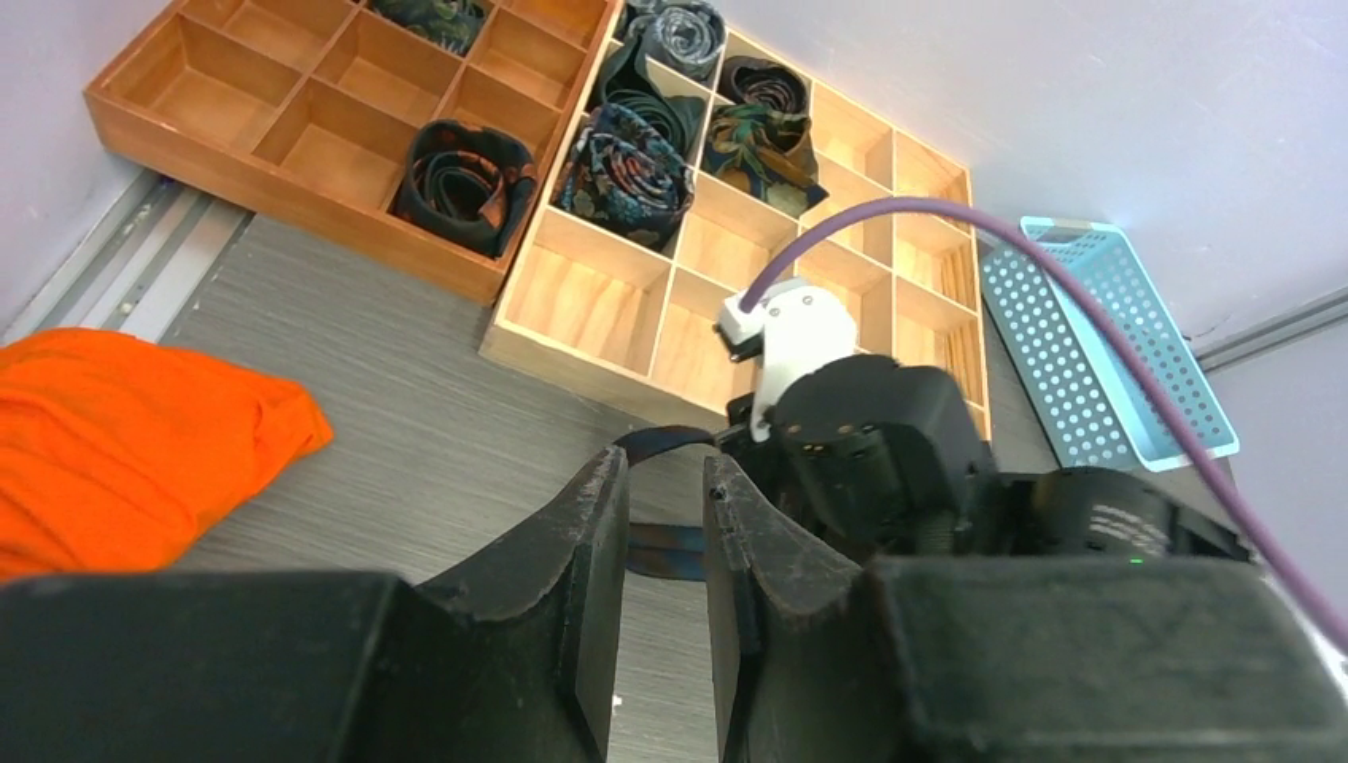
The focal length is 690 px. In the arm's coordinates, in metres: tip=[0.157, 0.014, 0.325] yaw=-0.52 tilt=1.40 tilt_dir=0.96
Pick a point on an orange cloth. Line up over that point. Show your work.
Orange cloth: pixel (151, 433)
Where the gripper would land: (430, 652)
Gap right in the image ≈ -0.158 m
Gap up in the image ≈ 0.087 m
Image right, in the arm's axes = (cos(yaw), sin(yaw)) = (cos(-0.52), sin(-0.52)) = (0.868, -0.497)
Image up, in the arm's axes = (-sin(yaw), cos(yaw)) = (0.497, 0.868)
Move = gap right * image right + gap up * image up = -0.158 * (0.868, -0.497) + 0.087 * (0.497, 0.868) = (-0.094, 0.154) m
Target = tip + move = (0.157, 0.014) + (-0.094, 0.154) = (0.063, 0.168) m
Length of the move = sqrt((-0.094)^2 + 0.154^2) = 0.180 m
Lined up before moving (within 0.02 m)? 0.180 >= 0.02, so no
